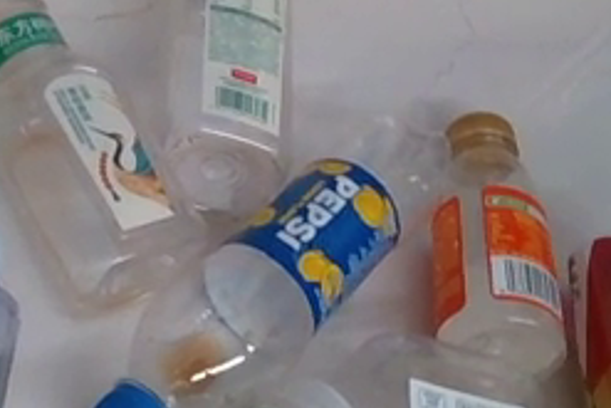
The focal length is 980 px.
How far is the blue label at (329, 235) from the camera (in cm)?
42.8
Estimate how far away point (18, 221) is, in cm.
43.8
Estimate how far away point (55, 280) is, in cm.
42.6
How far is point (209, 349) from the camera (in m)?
0.38
